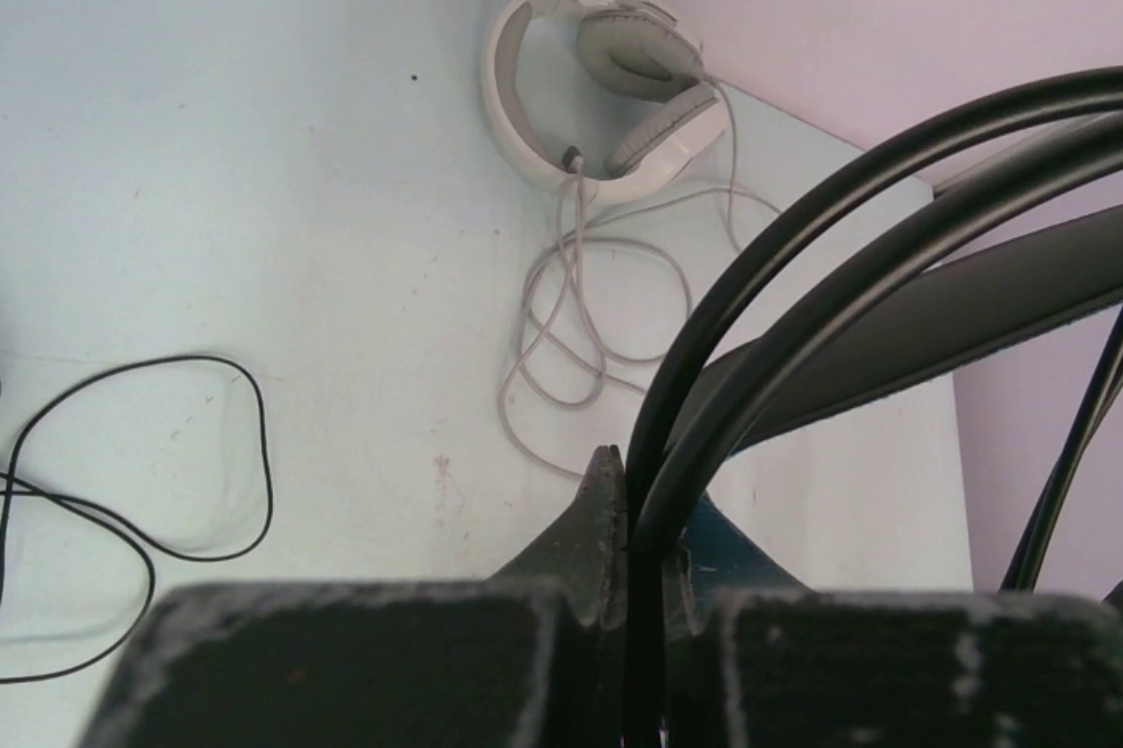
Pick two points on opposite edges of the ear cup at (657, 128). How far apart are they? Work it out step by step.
True size ≈ 11.1 cm
Opposite edges: (606, 170), (711, 87)
Size in pixels = √((711 - 606)² + (170 - 87)²) = 134 px
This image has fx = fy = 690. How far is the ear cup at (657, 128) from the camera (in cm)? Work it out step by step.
Depth = focal length · true size / size in pixels = 690 · 11.1 / 134 = 57.2 cm
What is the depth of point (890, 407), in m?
0.759
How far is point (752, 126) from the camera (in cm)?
73.6
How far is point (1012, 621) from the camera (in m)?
0.034
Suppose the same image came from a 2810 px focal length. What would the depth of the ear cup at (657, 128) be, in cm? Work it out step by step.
Depth = focal length · true size / size in pixels = 2810 · 11.1 / 134 = 232.8 cm
